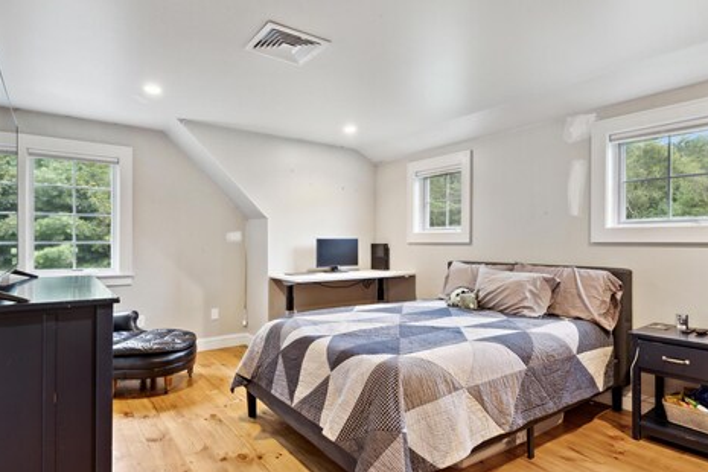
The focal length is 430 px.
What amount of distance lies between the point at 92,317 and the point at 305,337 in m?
1.20

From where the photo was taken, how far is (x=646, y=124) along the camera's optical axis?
2.95 meters

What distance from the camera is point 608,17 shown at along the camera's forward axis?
2.11 metres

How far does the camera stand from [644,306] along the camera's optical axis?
115 inches

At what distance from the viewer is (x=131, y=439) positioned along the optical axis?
9.04ft

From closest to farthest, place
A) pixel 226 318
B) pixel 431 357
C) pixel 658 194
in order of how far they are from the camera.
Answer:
pixel 431 357 → pixel 658 194 → pixel 226 318

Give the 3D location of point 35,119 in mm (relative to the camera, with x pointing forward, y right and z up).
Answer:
(4096, -2835, 1044)

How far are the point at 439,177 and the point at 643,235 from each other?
2.26 meters

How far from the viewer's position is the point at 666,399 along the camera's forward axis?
2569 millimetres

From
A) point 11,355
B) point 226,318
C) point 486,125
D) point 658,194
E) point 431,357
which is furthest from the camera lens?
point 226,318

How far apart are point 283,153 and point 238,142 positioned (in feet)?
1.71

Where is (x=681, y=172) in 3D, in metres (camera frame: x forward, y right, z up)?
(2.83, 2.26, 0.44)

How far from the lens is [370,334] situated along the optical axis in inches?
97.0

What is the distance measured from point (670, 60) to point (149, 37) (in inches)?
121

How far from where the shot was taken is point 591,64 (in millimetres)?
2680

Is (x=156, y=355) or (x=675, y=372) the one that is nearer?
(x=675, y=372)

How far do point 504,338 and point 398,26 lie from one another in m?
1.81

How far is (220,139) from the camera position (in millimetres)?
4407

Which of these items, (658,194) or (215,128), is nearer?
(658,194)

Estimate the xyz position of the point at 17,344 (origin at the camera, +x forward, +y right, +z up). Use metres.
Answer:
(1.34, -0.98, -0.32)

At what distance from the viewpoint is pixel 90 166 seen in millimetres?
4383

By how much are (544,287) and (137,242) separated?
12.6 feet

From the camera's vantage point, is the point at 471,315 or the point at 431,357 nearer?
the point at 431,357
